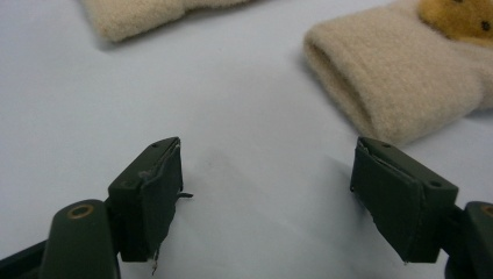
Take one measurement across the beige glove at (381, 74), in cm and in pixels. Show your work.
True size ~ 6.4 cm
Edge pixels: (332, 96), (459, 42)
Apparent size = sqrt((459 - 332)**2 + (96 - 42)**2) = 138 px
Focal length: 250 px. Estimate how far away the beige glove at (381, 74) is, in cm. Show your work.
Depth = focal length * true size / apparent size = 250 * 6.4 / 138 = 11.6 cm
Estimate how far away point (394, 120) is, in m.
0.10
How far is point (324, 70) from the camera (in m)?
0.13
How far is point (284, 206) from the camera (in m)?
0.11
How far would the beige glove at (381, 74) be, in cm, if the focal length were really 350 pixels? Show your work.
Depth = focal length * true size / apparent size = 350 * 6.4 / 138 = 16.2 cm
